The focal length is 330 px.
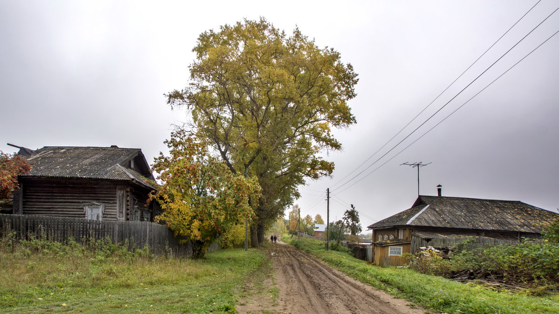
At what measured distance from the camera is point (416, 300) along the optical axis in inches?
380

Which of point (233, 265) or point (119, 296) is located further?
point (233, 265)

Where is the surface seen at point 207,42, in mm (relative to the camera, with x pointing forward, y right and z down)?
(23797, -5257, -8404)

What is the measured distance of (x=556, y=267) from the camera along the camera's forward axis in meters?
12.3

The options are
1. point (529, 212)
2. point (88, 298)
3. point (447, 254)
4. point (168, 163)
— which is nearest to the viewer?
point (88, 298)

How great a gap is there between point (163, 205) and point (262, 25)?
1452cm

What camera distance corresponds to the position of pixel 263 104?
973 inches

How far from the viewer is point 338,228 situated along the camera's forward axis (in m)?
58.7

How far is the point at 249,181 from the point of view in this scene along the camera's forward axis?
1677 cm

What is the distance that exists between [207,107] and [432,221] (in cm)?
2196

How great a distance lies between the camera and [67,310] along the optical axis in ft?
21.9

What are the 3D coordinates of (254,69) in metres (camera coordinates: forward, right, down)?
(22.94, -1.79, -6.17)

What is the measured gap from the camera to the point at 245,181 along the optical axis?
1628 centimetres

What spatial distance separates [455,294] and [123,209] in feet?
53.7

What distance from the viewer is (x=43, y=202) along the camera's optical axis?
1833 cm

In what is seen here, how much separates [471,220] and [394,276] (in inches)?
814

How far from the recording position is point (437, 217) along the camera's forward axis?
30.0 metres

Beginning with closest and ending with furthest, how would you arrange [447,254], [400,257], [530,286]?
[530,286] → [447,254] → [400,257]

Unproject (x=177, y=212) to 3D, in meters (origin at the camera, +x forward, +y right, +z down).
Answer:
(15.73, -4.91, 2.68)

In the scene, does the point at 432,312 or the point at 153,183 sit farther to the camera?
the point at 153,183

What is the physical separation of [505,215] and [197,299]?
33.6 m

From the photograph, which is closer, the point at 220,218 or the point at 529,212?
the point at 220,218

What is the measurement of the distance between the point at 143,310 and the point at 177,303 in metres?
0.99
